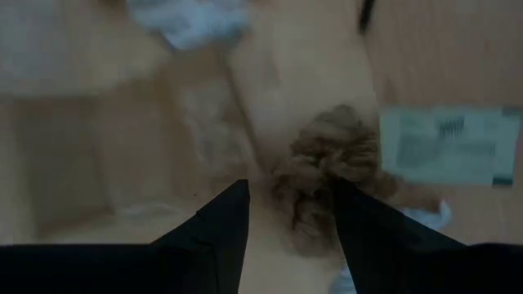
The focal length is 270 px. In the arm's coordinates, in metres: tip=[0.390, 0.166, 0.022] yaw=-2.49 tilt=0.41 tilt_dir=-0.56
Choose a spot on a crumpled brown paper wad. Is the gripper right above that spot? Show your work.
Crumpled brown paper wad: pixel (328, 176)
Going straight down, the gripper lands at: (290, 189)
Offset right in the image ≈ 0.016 m
Offset up in the image ≈ 0.006 m
Image right, in the arm's axes = (cos(yaw), sin(yaw)) = (cos(-2.49), sin(-2.49)) = (-0.795, -0.606)
Image up, in the arm's axes = (-sin(yaw), cos(yaw)) = (0.606, -0.795)
Move = offset right * image right + offset up * image up = 0.016 * (-0.795, -0.606) + 0.006 * (0.606, -0.795) = (-0.009, -0.014) m
Target = tip + move = (0.390, 0.166) + (-0.009, -0.014) = (0.381, 0.152) m
Distance to move = sqrt((-0.009)^2 + (-0.014)^2) = 0.017 m
Lined up (within 0.02 m)? 0.017 < 0.02, so yes
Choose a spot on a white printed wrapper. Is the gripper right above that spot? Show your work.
White printed wrapper: pixel (449, 147)
Going straight down, the gripper lands at: (290, 189)
Offset right in the image ≈ 0.070 m
Offset up in the image ≈ 0.019 m
Image right, in the arm's axes = (cos(yaw), sin(yaw)) = (cos(-2.49), sin(-2.49)) = (-0.795, -0.606)
Image up, in the arm's axes = (-sin(yaw), cos(yaw)) = (0.606, -0.795)
Move = offset right * image right + offset up * image up = 0.070 * (-0.795, -0.606) + 0.019 * (0.606, -0.795) = (-0.044, -0.058) m
Target = tip + move = (0.390, 0.166) + (-0.044, -0.058) = (0.346, 0.108) m
Distance to move = sqrt((-0.044)^2 + (-0.058)^2) = 0.073 m
Lined up (within 0.02 m)? 0.073 >= 0.02, so no
